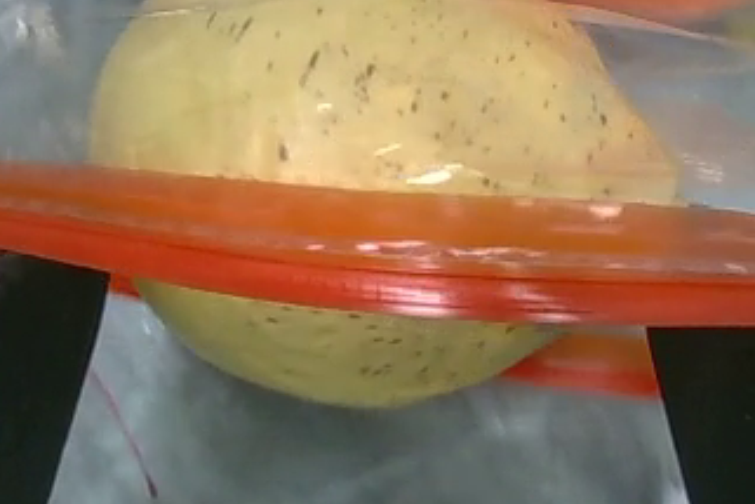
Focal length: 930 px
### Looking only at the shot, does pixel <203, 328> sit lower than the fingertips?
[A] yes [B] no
A

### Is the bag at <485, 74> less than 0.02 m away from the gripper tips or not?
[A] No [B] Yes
A

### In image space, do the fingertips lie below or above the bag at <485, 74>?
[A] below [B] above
A

